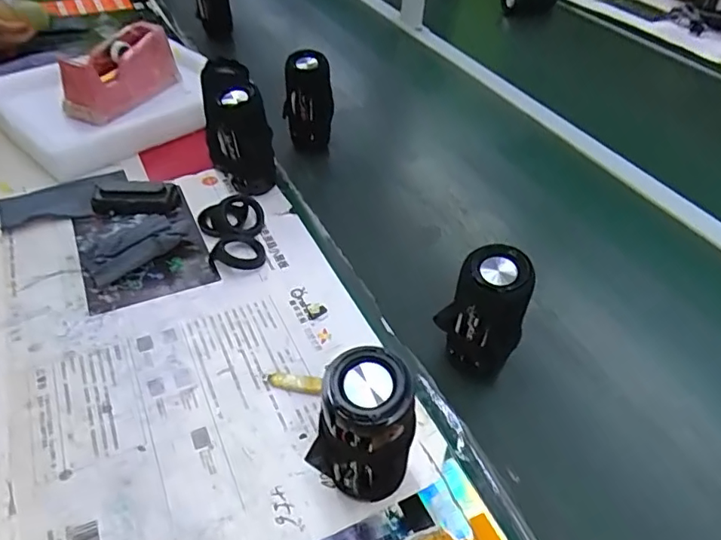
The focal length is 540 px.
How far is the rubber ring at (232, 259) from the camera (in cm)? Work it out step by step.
Edge pixels: (212, 248), (266, 259)
Physical span ≈ 6.7 cm
Apparent span = √((266 - 212)² + (259 - 248)²) = 55 px
Depth = focal length × physical span / apparent span = 540 × 6.7 / 55 = 65.8 cm
